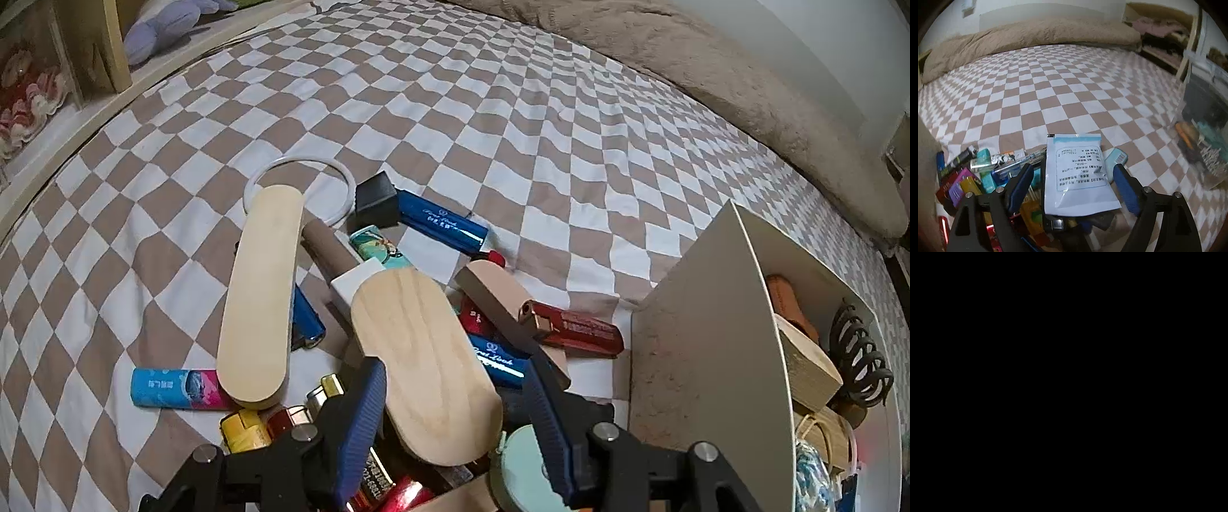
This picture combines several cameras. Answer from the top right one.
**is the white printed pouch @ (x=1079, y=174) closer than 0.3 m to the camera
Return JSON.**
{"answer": true}

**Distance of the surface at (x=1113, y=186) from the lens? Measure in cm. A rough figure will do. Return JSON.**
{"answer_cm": 13}

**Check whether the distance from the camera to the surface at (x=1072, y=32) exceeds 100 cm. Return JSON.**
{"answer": false}

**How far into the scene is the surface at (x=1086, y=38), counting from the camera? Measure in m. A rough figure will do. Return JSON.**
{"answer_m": 0.60}

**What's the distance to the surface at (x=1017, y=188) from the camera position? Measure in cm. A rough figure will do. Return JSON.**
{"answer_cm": 7}

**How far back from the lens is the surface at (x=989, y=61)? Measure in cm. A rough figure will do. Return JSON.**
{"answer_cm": 42}

